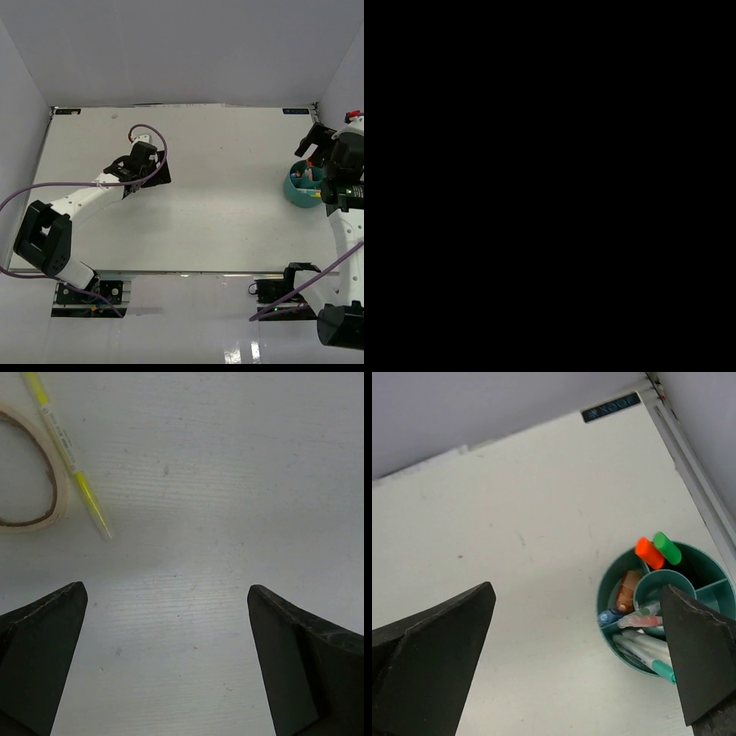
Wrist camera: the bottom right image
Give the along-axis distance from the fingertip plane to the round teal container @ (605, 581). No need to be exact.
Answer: approximately 12cm
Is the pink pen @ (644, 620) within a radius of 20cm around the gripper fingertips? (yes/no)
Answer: yes
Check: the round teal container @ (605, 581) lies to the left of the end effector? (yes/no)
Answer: no
